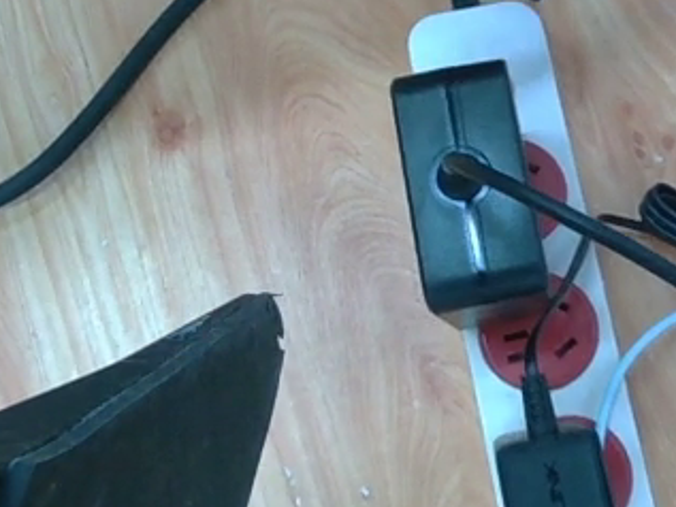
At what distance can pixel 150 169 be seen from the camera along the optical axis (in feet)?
1.123

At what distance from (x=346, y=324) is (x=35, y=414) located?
217mm

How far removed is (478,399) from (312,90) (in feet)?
0.424

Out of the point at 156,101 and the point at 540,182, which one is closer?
the point at 540,182

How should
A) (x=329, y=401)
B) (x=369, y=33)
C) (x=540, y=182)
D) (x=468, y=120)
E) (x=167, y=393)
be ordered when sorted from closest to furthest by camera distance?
(x=167, y=393) < (x=468, y=120) < (x=540, y=182) < (x=329, y=401) < (x=369, y=33)

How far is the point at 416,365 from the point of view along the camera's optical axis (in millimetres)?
313

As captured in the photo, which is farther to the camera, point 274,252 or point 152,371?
point 274,252

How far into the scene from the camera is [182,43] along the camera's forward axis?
349 millimetres

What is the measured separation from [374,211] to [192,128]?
72 mm

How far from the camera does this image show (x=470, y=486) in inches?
11.92

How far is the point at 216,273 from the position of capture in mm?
331

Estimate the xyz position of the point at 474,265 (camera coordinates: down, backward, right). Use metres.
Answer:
(0.003, -0.222, 0.033)

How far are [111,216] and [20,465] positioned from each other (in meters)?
0.259

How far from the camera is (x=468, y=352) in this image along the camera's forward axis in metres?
0.283

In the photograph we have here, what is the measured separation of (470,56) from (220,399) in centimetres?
19.6

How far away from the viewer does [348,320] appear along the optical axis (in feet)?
1.049

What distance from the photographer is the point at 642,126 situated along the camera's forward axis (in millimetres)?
314

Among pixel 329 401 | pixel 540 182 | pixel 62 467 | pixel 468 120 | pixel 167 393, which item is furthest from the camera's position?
pixel 329 401

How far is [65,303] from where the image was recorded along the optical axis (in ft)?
1.108

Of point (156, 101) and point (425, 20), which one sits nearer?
point (425, 20)

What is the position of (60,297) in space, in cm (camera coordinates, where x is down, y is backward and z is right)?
(1.4, -33.8, -9.0)

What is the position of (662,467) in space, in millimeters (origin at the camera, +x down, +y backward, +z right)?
(71, -292, 106)

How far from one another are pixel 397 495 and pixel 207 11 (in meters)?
0.186
